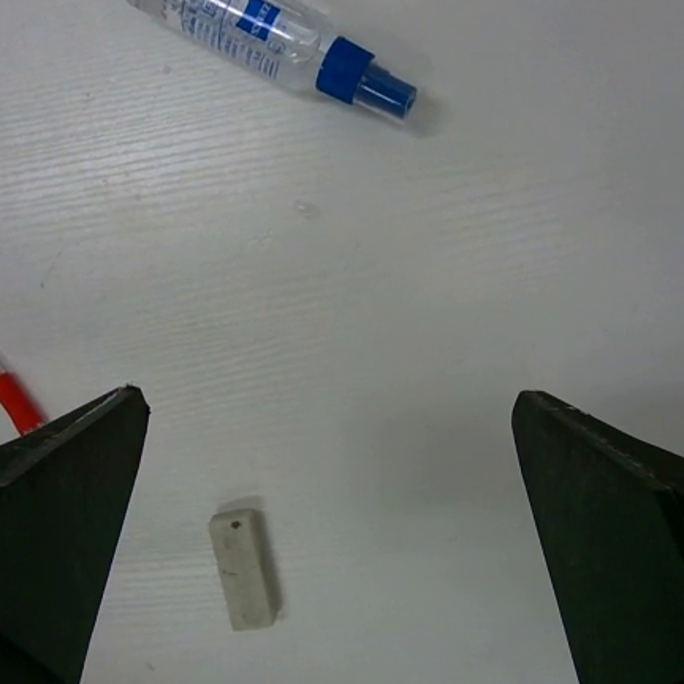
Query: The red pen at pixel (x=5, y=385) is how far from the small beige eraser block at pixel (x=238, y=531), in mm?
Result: 130 mm
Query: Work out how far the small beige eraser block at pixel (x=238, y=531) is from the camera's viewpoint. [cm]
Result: 28.1 cm
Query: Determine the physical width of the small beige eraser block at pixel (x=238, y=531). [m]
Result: 0.024 m
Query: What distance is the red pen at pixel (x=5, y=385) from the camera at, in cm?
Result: 29.3 cm
